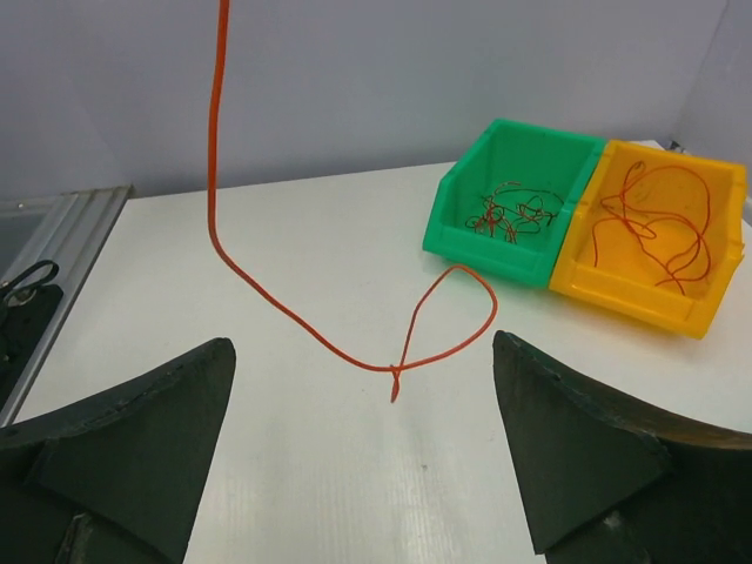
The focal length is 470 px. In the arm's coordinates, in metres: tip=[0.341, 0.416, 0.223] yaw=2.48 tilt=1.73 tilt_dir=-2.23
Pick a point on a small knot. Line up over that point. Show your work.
Small knot: pixel (395, 373)
Where the gripper would land: (378, 563)
Error right in the picture ≈ 0.014 m
Error up in the picture ≈ 0.137 m
Picture right, in the arm's axes = (cos(yaw), sin(yaw)) = (cos(2.48), sin(2.48)) = (-0.789, 0.614)
Picture up, in the arm's axes = (-sin(yaw), cos(yaw)) = (-0.614, -0.789)
Move = error right × picture right + error up × picture up = 0.014 × (-0.789, 0.614) + 0.137 × (-0.614, -0.789) = (-0.095, -0.099) m
Goal = tip + move = (0.341, 0.416) + (-0.095, -0.099) = (0.246, 0.317) m
Length of the move = √((-0.095)² + (-0.099)²) = 0.137 m
Lined up before moving (within 0.02 m)? 0.137 ≥ 0.02, so no
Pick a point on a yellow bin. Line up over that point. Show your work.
Yellow bin: pixel (651, 253)
Where the gripper would land: (378, 563)
Error right in the picture ≈ 0.268 m
Error up in the picture ≈ 0.259 m
Picture right, in the arm's axes = (cos(yaw), sin(yaw)) = (cos(2.48), sin(2.48)) = (-0.789, 0.614)
Picture up, in the arm's axes = (-sin(yaw), cos(yaw)) = (-0.614, -0.789)
Move = error right × picture right + error up × picture up = 0.268 × (-0.789, 0.614) + 0.259 × (-0.614, -0.789) = (-0.370, -0.040) m
Goal = tip + move = (0.341, 0.416) + (-0.370, -0.040) = (-0.029, 0.376) m
Length of the move = √((-0.370)² + (-0.040)²) = 0.372 m
Lined up before moving (within 0.02 m)? 0.372 ≥ 0.02, so no
